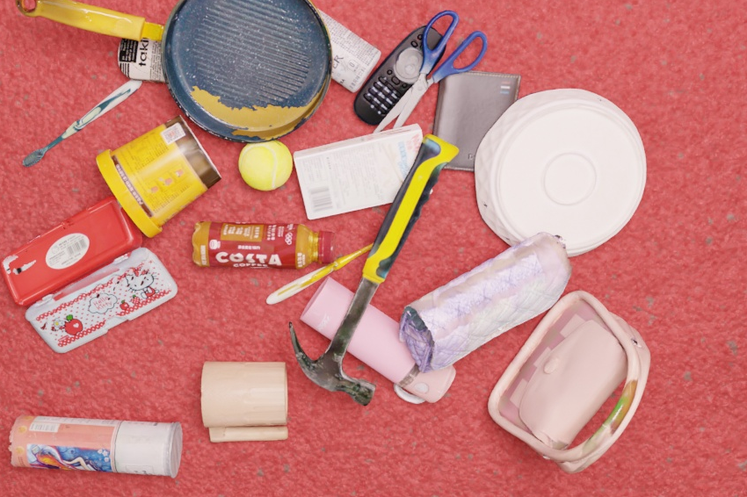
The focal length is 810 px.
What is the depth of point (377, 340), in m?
0.977
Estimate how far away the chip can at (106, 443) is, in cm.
105.7
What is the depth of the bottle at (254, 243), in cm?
100.4
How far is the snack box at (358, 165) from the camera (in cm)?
98.4
